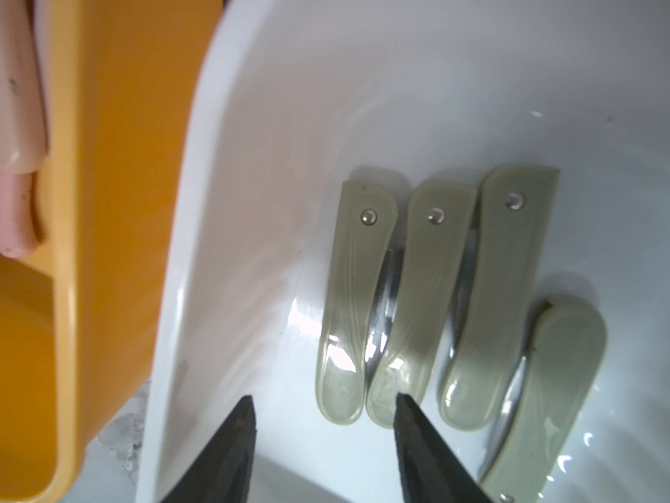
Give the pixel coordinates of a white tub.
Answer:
(278,130)

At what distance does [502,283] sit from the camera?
0.10m

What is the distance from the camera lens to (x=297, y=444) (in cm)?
14.7

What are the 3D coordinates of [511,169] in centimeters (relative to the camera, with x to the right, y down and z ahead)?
(5.5, -2.4, 9.0)

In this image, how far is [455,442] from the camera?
130mm

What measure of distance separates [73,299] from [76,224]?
0.67 inches

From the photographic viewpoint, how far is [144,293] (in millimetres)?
88

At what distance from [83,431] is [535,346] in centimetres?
14.5

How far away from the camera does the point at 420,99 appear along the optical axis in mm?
98

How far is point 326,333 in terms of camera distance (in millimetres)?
116

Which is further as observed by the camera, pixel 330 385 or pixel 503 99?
pixel 330 385

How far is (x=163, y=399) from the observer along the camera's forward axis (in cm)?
6.3

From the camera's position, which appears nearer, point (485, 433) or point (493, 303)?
point (493, 303)

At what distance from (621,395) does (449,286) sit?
0.08m

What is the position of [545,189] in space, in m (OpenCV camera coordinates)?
(0.064, -0.018, 0.088)

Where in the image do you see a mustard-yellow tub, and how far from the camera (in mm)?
[113, 174], 61 mm

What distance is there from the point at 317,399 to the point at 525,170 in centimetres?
11.2

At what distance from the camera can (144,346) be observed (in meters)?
0.10

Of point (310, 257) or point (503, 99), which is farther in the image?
point (310, 257)
